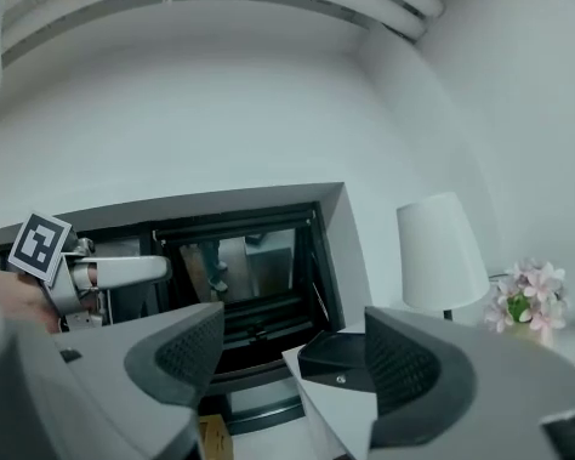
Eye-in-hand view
(1) Nearer to camera: the point at column 450, row 246, or the point at column 413, row 172? Tell me briefly.
Solution: Closer: the point at column 450, row 246
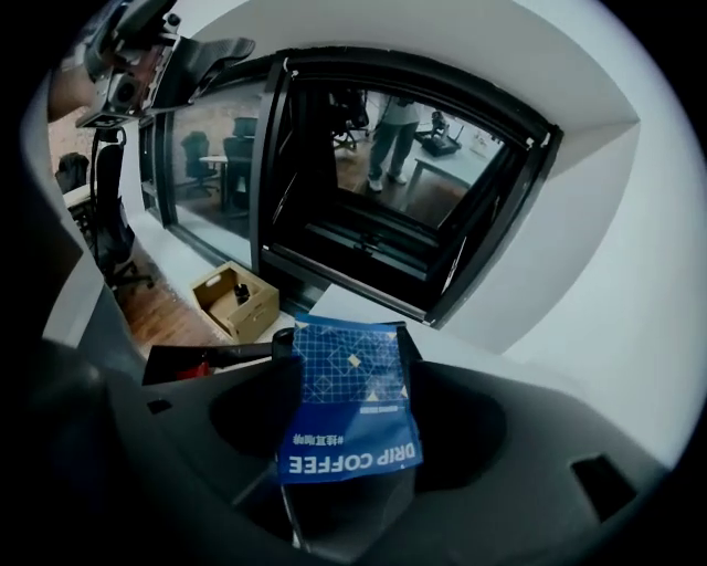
(2) Nearer to camera: the point at column 470, row 146, or the point at column 282, row 207? Tell me briefly.
Solution: Closer: the point at column 282, row 207
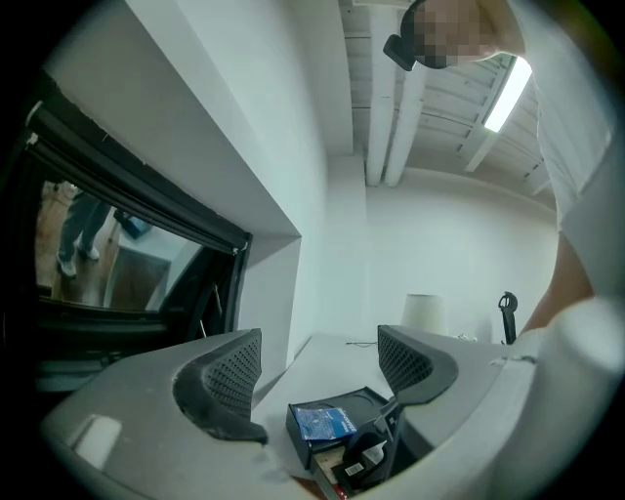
(3) Nearer to camera: the point at column 247, row 377, or the point at column 230, row 306? Tell me briefly.
Solution: Closer: the point at column 247, row 377
